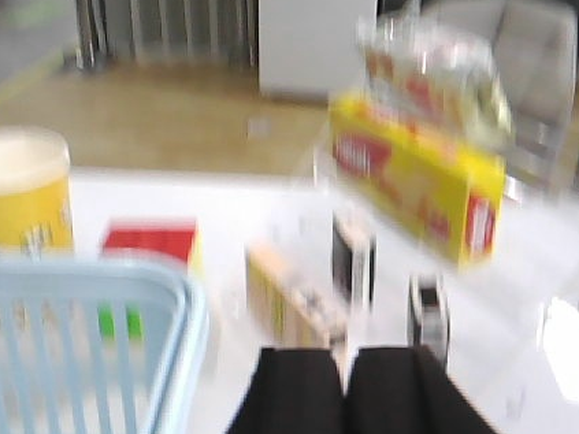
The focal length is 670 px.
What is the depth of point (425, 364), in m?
0.10
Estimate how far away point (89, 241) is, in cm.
82.6
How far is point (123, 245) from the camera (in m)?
0.65
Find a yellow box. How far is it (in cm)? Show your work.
Location: (429, 180)
Opposite edges: (393, 216), (432, 130)
Size in pixels = √((432 - 393)² + (216 - 130)²) = 94 px
Real size ≈ 8.2 cm
Depth = focal length × real size / size in pixels = 670 × 8.2 / 94 = 58.4 cm
